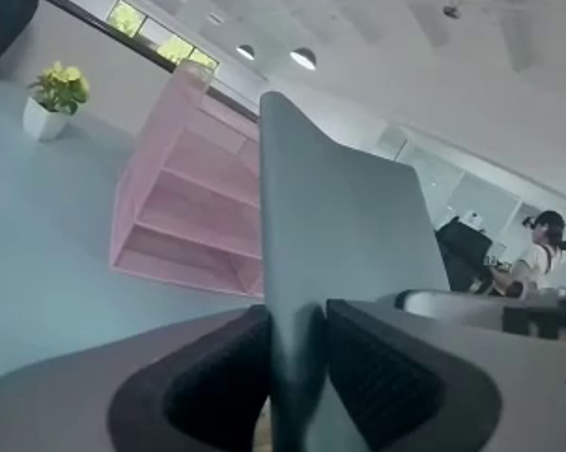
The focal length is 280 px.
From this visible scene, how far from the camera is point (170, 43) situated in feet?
16.268

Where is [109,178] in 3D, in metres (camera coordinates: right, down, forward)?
(-0.347, -0.082, 0.509)

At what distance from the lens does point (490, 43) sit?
2.635 meters

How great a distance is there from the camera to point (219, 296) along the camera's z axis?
1.444 feet

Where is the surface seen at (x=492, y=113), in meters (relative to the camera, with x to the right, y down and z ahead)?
(2.900, -1.420, 3.101)

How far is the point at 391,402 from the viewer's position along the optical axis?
0.254ft

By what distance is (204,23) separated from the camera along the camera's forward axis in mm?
4778

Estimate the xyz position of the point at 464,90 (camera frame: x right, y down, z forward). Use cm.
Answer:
(265.3, -184.7, 330.7)

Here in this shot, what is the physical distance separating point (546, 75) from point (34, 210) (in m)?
4.717

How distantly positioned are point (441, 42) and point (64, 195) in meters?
4.664

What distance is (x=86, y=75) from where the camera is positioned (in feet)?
2.074

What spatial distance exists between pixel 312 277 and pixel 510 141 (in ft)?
14.096

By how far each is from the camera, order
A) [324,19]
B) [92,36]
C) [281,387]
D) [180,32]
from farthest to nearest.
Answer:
[180,32] > [324,19] > [92,36] > [281,387]

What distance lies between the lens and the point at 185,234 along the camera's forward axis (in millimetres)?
359

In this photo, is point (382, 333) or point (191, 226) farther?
point (191, 226)

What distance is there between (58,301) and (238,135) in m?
0.272

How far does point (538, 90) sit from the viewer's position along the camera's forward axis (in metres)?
2.592

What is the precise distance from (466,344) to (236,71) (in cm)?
663.1

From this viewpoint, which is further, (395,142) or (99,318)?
(395,142)

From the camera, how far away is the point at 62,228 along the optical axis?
1.087ft

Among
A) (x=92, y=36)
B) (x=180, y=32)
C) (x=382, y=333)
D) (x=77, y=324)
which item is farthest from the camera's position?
(x=180, y=32)

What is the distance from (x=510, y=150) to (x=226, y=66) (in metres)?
5.632

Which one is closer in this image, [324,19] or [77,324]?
[77,324]
